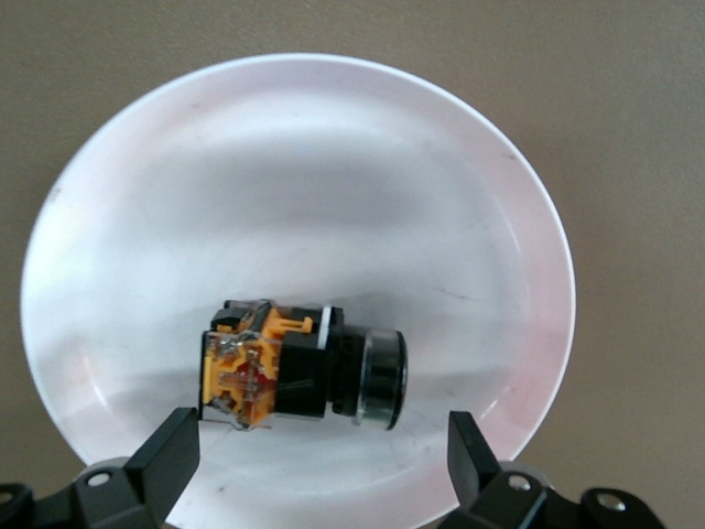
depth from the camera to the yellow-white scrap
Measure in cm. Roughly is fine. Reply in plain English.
I can't answer that: there isn't a yellow-white scrap in the photo.

